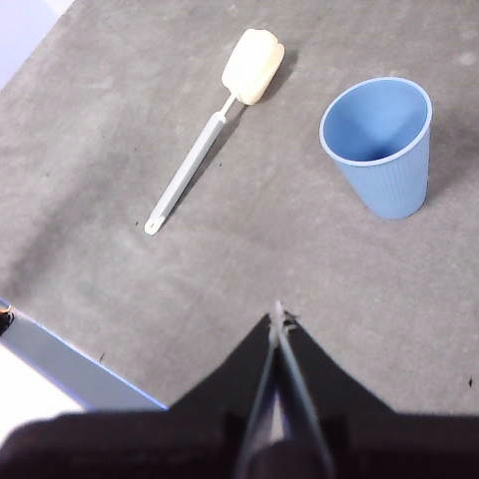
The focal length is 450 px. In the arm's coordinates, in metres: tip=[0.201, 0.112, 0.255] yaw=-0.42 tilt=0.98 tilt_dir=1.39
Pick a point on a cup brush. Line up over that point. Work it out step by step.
Cup brush: pixel (213, 125)
Going straight down, the gripper lands at: (385, 446)
Gap right in the image ≈ -0.153 m
Gap up in the image ≈ 0.341 m
Image right, in the arm's axes = (cos(yaw), sin(yaw)) = (cos(-0.42), sin(-0.42)) = (0.913, -0.408)
Image up, in the arm's axes = (-sin(yaw), cos(yaw)) = (0.408, 0.913)
Move = gap right × image right + gap up × image up = -0.153 × (0.913, -0.408) + 0.341 × (0.408, 0.913) = (-0.001, 0.374) m
Target = tip + move = (0.201, 0.112) + (-0.001, 0.374) = (0.200, 0.486) m
Distance to move = √((-0.001)² + 0.374²) = 0.374 m
Lined up to begin with (within 0.02 m)? 0.374 ≥ 0.02, so no
